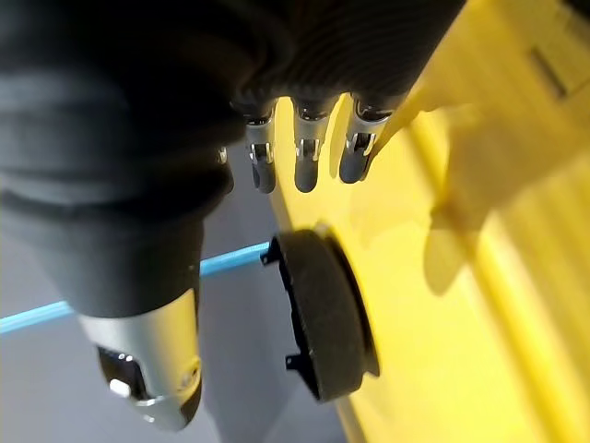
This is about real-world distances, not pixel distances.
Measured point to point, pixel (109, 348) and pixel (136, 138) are 6 cm apart.
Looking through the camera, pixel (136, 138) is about 5 cm away.
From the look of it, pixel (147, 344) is 8 cm from the camera.
